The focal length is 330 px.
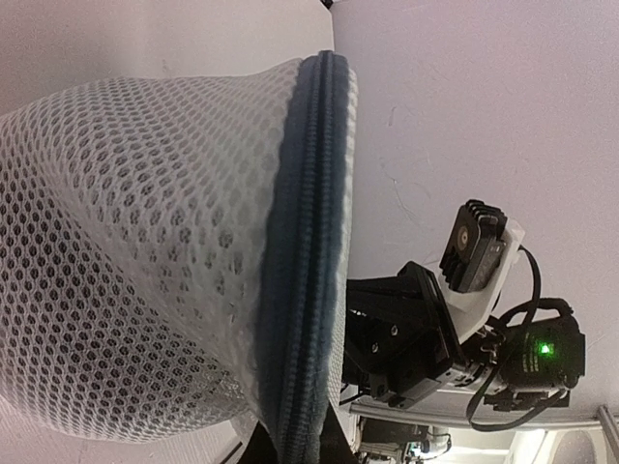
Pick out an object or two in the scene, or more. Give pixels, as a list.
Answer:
- dark zip band [308, 242]

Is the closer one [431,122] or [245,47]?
[245,47]

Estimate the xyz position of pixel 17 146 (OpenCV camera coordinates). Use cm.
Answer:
(-11.7, -3.3, 9.9)

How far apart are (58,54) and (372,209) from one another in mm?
660

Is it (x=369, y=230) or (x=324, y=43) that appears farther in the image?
(x=369, y=230)

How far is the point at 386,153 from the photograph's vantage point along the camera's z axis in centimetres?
69.6

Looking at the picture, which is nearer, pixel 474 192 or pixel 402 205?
pixel 474 192

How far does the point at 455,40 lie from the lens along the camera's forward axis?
0.591 meters

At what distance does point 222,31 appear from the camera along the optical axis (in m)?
0.314

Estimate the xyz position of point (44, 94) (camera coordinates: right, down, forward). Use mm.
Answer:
(-162, -84, 152)

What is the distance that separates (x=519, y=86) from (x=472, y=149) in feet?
0.601

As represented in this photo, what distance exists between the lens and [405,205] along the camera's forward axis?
2.292 feet

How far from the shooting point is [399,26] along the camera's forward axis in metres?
0.633

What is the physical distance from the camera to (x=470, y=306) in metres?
0.190

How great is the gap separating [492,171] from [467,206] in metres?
0.532

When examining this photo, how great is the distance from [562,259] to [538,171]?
0.202 meters

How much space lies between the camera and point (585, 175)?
519 millimetres

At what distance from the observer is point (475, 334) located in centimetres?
21.7
